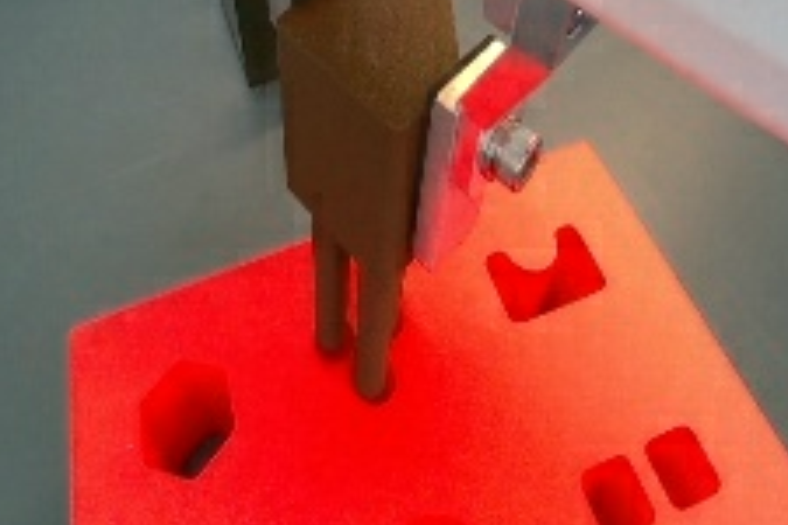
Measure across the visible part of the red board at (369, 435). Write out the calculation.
Real span ≈ 24.0 cm
Edge pixels: (75, 435), (775, 435)
Apparent span = 775 - 75 = 700 px
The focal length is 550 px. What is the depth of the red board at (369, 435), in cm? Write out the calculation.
Distance = focal length · real span / apparent span = 550 · 24.0 / 700 = 18.9 cm
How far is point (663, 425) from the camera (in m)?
0.18
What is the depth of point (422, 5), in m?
0.13
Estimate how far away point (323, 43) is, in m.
0.12
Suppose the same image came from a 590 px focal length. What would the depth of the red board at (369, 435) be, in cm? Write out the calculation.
Distance = focal length · real span / apparent span = 590 · 24.0 / 700 = 20.2 cm
